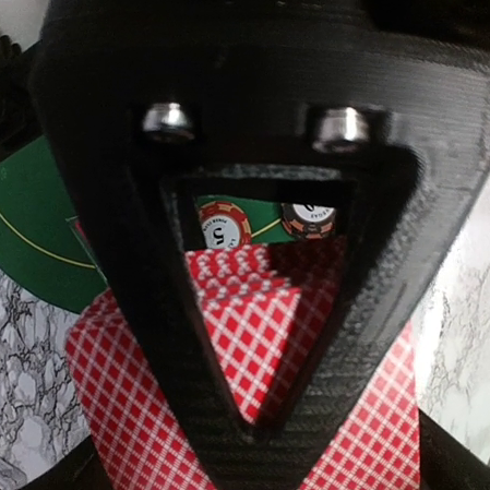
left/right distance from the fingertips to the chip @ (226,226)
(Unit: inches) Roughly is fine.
Probably 1 inch to the left.
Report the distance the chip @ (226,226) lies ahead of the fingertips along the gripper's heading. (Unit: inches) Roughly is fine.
Estimated 6 inches.
